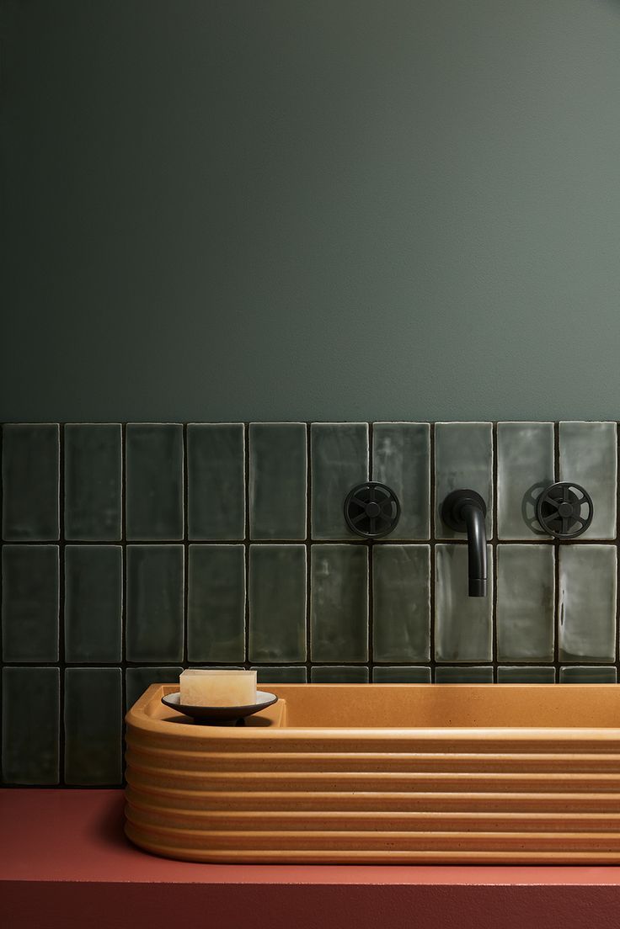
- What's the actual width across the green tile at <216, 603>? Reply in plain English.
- Measured across, the green tile at <216, 603> comes to 6.8 cm.
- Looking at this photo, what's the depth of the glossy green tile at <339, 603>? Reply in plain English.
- The glossy green tile at <339, 603> has a depth from the camera of 135.3 cm.
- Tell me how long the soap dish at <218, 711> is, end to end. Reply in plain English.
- The actual length of the soap dish at <218, 711> is close to 11.7 cm.
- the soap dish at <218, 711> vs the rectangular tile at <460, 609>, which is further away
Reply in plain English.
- Depth comparison of the soap dish at <218, 711> and the rectangular tile at <460, 609>: the farther is the rectangular tile.
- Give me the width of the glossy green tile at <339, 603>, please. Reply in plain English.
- From the image, the width of the glossy green tile at <339, 603> is estimated at 6.8 cm.
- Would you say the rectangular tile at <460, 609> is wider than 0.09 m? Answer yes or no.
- no
